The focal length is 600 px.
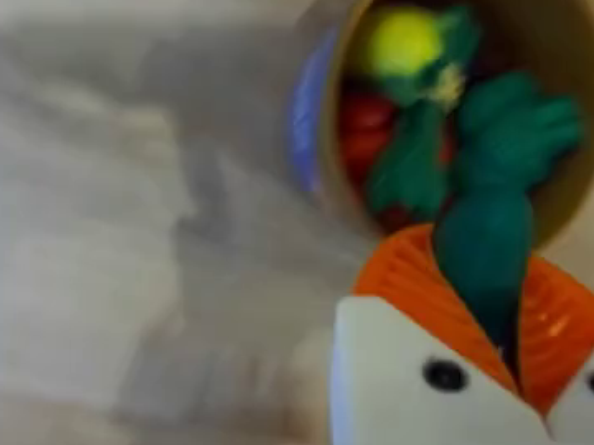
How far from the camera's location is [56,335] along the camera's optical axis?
11.91 inches

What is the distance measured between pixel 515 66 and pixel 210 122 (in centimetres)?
15.9

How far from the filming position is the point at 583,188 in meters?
0.272

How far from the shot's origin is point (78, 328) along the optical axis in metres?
0.305

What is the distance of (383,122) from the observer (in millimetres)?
269

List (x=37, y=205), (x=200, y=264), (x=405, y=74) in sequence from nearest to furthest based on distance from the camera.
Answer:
(x=405, y=74)
(x=37, y=205)
(x=200, y=264)

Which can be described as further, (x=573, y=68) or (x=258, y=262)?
(x=258, y=262)

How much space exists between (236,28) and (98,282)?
0.147m

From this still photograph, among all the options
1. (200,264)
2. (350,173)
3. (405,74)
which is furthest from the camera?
(200,264)

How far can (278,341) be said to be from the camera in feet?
1.110

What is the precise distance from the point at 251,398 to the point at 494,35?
232 mm

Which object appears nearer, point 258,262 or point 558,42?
point 558,42

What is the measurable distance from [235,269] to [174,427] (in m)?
0.092

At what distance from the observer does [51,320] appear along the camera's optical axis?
0.301 m

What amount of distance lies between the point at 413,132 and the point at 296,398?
174mm

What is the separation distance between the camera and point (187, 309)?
32.1 cm

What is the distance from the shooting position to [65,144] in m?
0.294

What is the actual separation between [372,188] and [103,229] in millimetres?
139

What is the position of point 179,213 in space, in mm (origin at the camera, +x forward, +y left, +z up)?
(314, 61, 5)

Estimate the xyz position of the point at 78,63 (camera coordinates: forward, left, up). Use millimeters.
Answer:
(292, 104, 76)

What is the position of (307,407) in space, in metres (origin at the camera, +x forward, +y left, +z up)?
(0.348, -0.006, -0.108)

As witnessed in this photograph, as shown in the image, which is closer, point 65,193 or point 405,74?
point 405,74

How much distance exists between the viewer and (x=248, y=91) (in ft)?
1.041
